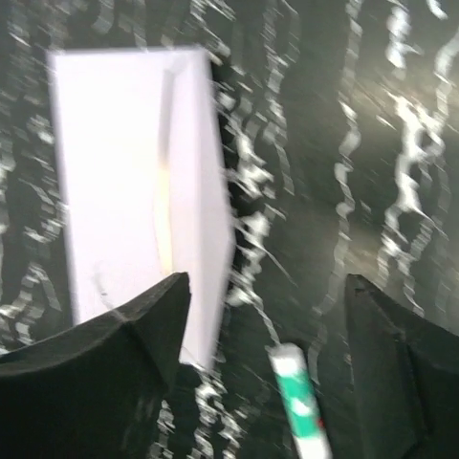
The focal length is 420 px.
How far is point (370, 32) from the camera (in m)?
0.229
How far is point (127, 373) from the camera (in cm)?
8.7
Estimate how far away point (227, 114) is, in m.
0.263
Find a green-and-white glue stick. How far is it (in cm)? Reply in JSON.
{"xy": [286, 356], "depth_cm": 27.1}
